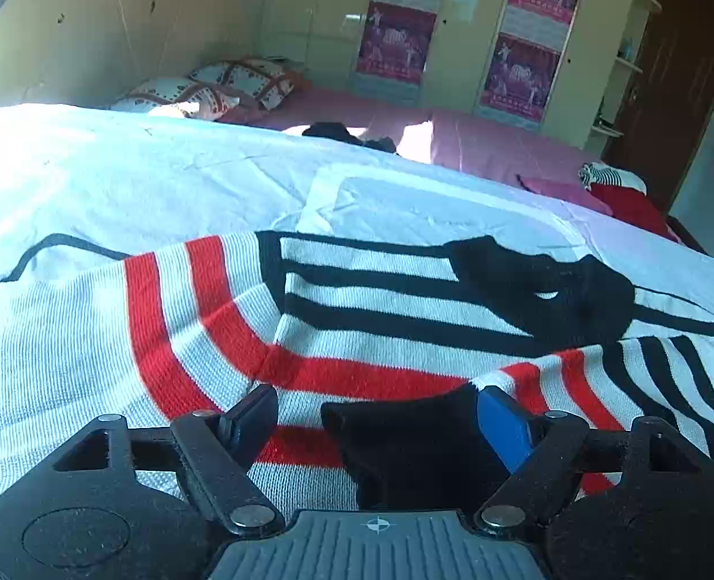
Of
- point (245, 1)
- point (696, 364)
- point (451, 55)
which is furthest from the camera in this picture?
point (451, 55)

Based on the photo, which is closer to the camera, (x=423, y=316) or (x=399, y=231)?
(x=423, y=316)

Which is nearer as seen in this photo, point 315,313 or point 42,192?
point 315,313

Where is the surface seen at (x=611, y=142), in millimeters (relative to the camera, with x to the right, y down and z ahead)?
(1805, -1066, 2554)

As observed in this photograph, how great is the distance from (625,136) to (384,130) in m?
2.18

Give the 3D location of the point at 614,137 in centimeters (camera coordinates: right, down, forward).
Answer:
(181.7, -109.7, 253.2)

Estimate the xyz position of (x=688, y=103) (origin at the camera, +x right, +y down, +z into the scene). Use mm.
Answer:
(2454, -1411, 2278)

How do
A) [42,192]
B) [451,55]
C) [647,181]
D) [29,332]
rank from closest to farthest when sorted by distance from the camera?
[29,332] < [42,192] < [451,55] < [647,181]

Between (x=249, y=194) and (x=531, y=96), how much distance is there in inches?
95.36

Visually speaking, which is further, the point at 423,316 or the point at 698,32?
the point at 698,32

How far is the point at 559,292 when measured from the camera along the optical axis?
0.870ft

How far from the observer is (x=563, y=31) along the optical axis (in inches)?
75.42

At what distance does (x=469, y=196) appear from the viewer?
367mm

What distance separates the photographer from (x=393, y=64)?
221.6 centimetres

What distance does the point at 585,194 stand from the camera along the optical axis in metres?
1.12

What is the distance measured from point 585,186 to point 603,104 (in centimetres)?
171.3

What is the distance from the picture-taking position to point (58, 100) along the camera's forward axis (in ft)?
2.82

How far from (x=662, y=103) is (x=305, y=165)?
3261 millimetres

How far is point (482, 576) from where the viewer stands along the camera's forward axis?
0.158 ft

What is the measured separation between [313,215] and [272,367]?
14.6 centimetres

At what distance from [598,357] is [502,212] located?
0.18 m

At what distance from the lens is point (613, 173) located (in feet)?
4.31

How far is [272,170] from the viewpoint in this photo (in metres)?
0.34
